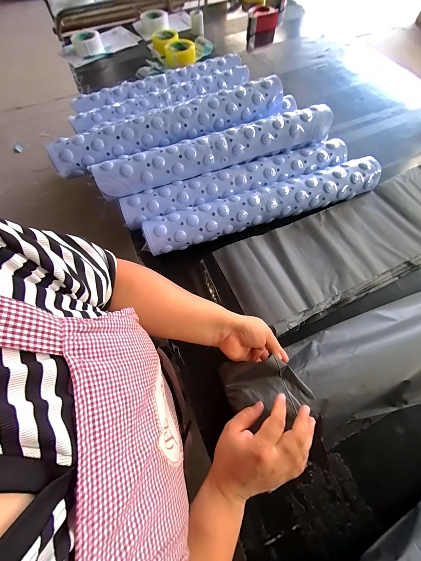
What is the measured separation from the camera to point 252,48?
1067mm

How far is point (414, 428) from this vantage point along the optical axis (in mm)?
422

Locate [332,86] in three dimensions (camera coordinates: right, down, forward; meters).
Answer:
(0.473, -0.752, 0.881)

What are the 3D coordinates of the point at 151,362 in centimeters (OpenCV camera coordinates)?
(-7.1, 10.0, 27.8)

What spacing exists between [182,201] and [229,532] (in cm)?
58.6

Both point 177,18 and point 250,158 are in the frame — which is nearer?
point 250,158

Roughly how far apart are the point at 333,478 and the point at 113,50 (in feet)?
5.42

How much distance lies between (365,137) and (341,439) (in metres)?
0.88

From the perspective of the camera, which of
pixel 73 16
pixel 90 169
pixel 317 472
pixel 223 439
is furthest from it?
pixel 73 16

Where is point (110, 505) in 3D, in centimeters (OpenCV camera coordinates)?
(-7.8, 17.7, 17.9)

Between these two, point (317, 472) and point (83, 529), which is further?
point (317, 472)

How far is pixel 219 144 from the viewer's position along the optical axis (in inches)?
21.50

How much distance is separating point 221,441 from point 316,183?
1.892 ft

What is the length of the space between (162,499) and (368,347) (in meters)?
0.39

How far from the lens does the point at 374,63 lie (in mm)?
1053

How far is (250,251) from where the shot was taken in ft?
1.74

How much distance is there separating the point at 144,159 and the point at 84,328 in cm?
45.5

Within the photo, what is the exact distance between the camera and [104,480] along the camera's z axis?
18.1 cm

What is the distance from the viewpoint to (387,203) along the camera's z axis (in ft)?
1.98

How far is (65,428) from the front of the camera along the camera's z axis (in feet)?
0.55

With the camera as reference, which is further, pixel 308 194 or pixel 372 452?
pixel 308 194

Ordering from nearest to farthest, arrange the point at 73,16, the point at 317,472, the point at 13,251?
the point at 13,251 < the point at 317,472 < the point at 73,16

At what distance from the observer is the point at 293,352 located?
44.2 centimetres
